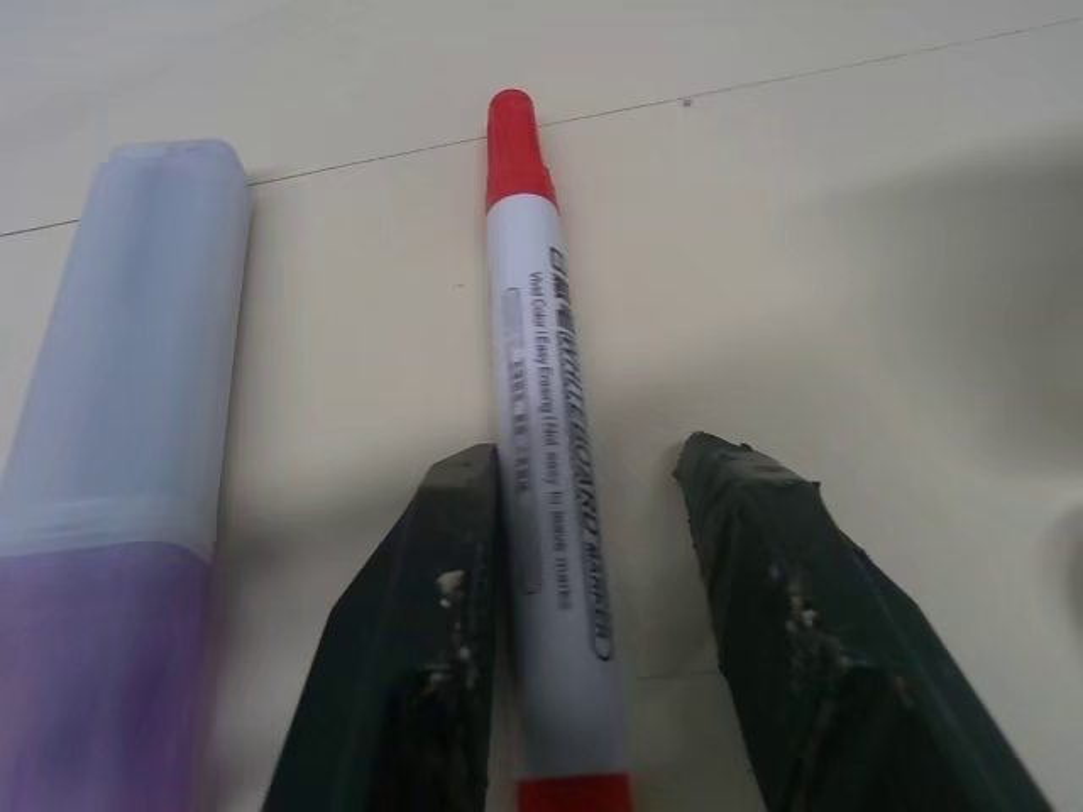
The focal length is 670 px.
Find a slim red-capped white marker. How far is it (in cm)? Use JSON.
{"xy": [569, 689], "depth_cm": 8.0}
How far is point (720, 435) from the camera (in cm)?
10.7
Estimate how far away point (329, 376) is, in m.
0.118
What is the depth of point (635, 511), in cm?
10.2
